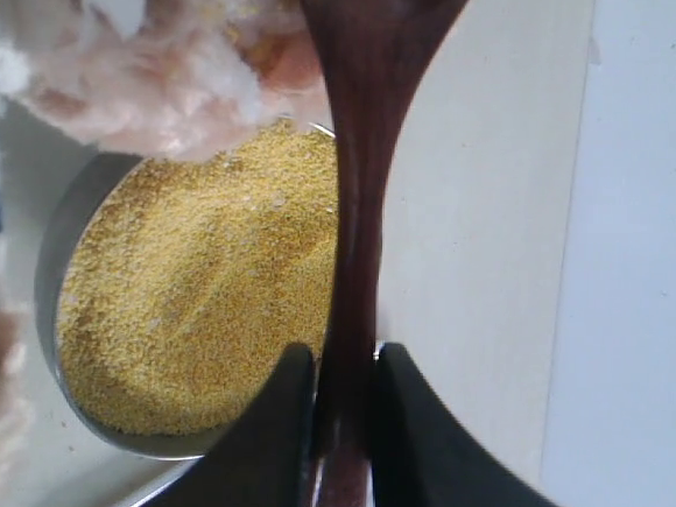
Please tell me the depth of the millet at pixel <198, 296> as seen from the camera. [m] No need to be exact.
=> Around 0.24 m.
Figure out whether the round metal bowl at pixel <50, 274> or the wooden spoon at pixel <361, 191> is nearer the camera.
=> The wooden spoon.
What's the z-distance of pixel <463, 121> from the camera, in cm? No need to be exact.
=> Around 40 cm.
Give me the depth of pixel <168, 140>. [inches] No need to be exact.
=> Around 5 in.
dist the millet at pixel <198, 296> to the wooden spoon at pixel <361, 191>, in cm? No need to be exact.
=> Around 16 cm.
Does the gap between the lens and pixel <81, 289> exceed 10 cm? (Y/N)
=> Y.
